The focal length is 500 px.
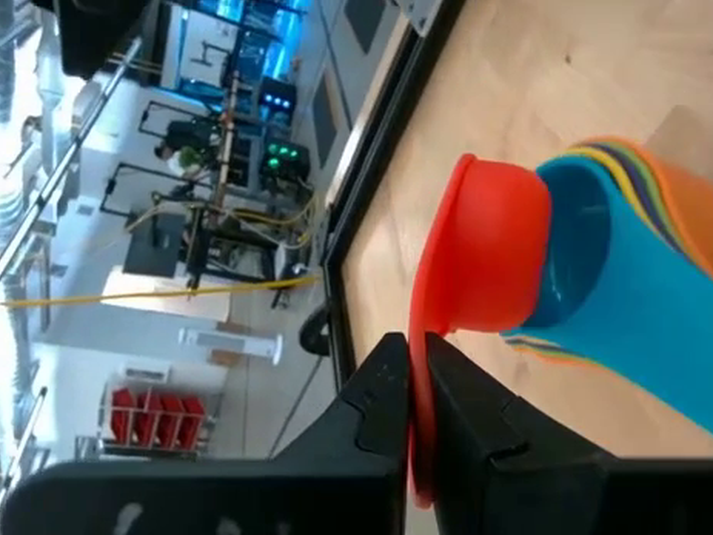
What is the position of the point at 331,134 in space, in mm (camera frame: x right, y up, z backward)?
(-187, 1014, -3850)

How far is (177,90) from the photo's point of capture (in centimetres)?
475.1

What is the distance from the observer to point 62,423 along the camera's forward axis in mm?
4529

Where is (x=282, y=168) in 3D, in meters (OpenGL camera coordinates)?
(-0.663, 0.884, -4.521)

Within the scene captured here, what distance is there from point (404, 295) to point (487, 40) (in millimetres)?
216

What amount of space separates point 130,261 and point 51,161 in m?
1.443

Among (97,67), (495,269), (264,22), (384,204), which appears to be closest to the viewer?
(495,269)

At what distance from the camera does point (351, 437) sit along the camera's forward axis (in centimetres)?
6.2

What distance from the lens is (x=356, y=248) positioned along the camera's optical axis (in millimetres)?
590

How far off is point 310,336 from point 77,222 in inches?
182.51

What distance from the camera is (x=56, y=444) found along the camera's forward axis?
452.2cm

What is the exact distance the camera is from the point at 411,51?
505 millimetres

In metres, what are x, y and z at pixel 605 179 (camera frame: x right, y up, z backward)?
(0.081, 0.028, -0.160)

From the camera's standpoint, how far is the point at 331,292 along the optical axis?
23.08 inches

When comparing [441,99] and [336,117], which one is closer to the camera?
[441,99]

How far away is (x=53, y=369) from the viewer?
449.8 centimetres

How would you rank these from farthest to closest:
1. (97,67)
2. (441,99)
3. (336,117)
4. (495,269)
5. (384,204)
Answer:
(336,117) → (384,204) → (441,99) → (97,67) → (495,269)

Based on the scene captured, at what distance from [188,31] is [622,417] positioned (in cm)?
536.9

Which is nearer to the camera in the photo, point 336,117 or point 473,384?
point 473,384

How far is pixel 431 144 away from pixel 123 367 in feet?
15.886

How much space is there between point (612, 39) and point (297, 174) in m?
4.406

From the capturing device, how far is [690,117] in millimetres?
207

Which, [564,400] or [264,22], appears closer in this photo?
[564,400]
